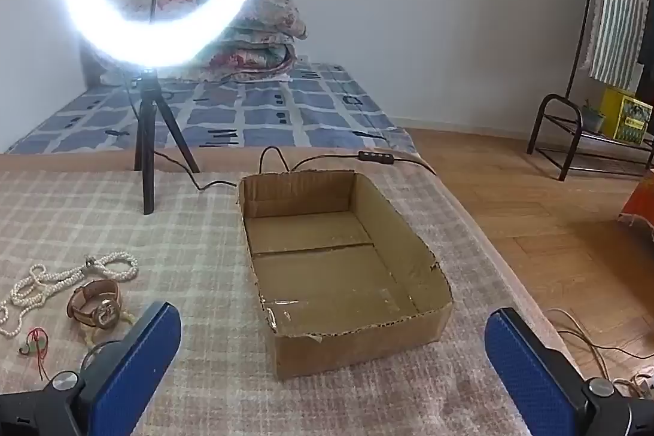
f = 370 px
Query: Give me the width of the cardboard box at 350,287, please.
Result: 18.6 cm
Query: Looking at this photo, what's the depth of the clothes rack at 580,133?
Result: 146.6 cm
